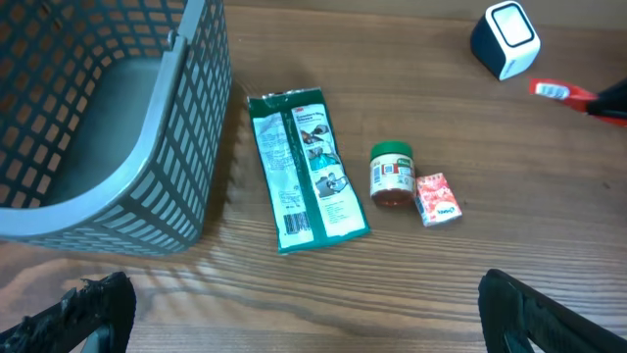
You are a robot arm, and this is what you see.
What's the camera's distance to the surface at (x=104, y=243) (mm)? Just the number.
320
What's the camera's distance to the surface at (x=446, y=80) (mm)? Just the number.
631
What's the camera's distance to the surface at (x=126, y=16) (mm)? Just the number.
520
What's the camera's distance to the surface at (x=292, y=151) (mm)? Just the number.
526
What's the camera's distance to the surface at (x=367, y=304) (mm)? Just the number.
441
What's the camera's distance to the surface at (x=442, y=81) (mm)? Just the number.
629
